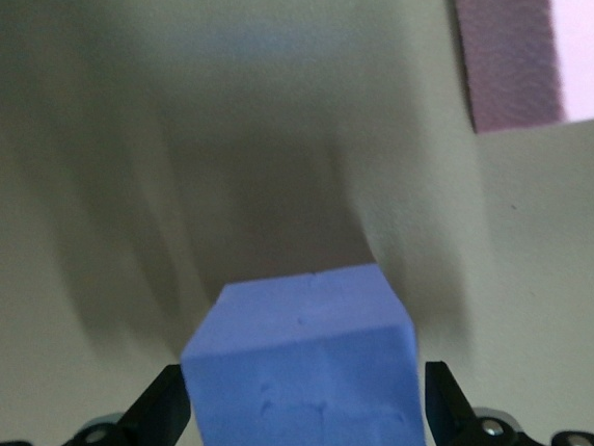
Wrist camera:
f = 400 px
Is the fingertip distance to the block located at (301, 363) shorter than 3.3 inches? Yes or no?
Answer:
Yes
